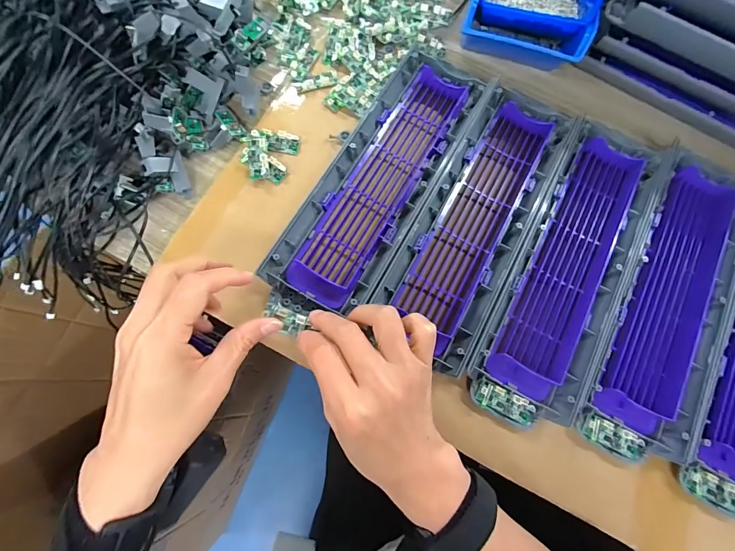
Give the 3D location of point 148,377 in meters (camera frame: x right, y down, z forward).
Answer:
(-0.117, 0.054, 0.191)

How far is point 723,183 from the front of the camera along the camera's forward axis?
1.135 ft

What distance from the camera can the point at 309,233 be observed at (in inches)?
11.79

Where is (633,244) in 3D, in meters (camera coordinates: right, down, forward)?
(0.226, -0.026, 0.305)

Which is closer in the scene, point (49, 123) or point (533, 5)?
point (49, 123)

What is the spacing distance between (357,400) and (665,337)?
0.276 metres

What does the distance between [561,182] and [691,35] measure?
15.8cm

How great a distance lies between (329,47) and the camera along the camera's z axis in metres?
0.363

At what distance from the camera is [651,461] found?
287 millimetres

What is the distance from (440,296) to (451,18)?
0.314 meters

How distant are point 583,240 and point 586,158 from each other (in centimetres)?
8.5

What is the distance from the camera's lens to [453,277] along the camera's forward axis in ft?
1.004

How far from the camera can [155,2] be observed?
30.2 cm

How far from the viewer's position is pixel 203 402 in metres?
0.210

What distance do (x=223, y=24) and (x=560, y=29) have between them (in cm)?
31.4

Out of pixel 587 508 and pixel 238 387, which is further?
pixel 238 387

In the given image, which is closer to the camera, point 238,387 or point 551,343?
point 551,343

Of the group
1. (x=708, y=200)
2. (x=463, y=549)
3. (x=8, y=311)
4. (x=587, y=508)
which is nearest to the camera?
(x=463, y=549)

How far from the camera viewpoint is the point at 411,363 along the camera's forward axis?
219 mm

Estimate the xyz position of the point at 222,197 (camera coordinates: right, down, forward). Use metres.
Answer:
(-0.129, -0.070, 0.319)

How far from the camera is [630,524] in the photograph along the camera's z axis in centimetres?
27.2

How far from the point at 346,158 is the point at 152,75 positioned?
192 millimetres

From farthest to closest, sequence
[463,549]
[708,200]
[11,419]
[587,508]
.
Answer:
[11,419] → [708,200] → [587,508] → [463,549]
